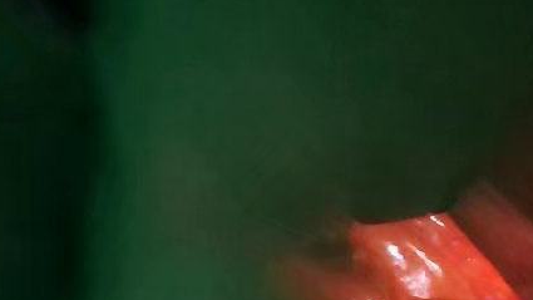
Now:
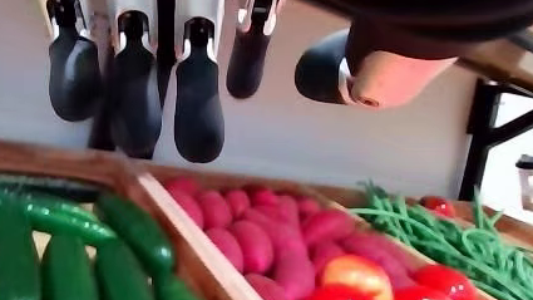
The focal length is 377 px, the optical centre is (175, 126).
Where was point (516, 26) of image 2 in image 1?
moved
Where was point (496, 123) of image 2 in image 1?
out of view
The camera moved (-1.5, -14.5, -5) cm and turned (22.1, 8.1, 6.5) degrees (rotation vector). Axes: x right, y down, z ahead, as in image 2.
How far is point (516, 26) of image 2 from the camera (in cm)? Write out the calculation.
Same point in image 1: it moved, so can't triangulate
Estimated depth: about 9.0 cm
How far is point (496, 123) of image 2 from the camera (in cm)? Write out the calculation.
Same point in image 1: out of view, so can't triangulate
Estimated depth: about 99.6 cm
